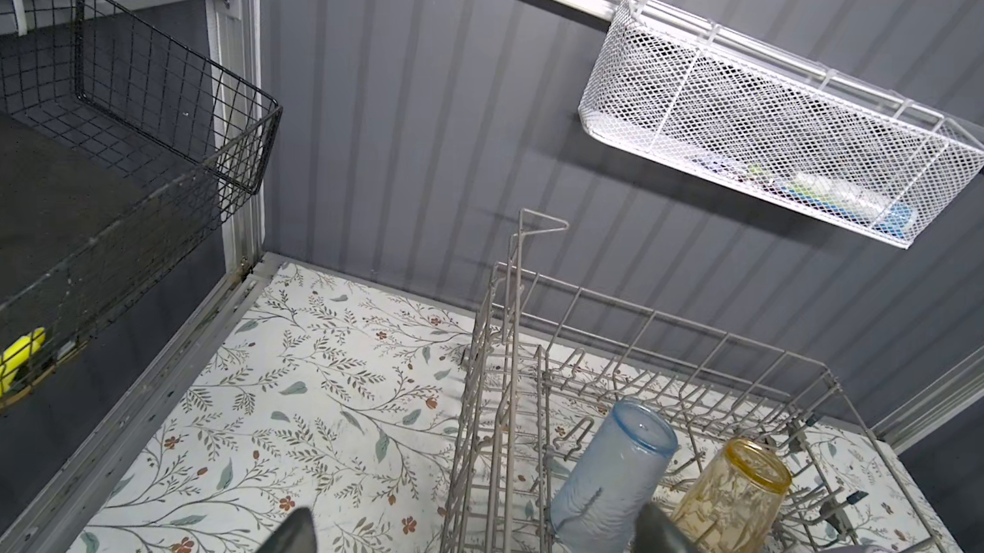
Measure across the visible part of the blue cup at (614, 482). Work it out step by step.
Actual size ≈ 15.7 cm
Opposite edges: (571, 552), (658, 414)
Size in the image = √((658 - 571)² + (552 - 414)²) = 163 px
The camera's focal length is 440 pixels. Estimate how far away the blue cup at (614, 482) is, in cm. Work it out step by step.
Depth = focal length × actual size / size in the image = 440 × 15.7 / 163 = 42.4 cm
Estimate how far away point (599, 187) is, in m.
0.623
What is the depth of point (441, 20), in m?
0.524
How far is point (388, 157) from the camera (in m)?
0.628
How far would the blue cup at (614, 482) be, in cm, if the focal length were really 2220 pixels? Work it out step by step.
Depth = focal length × actual size / size in the image = 2220 × 15.7 / 163 = 213.8 cm
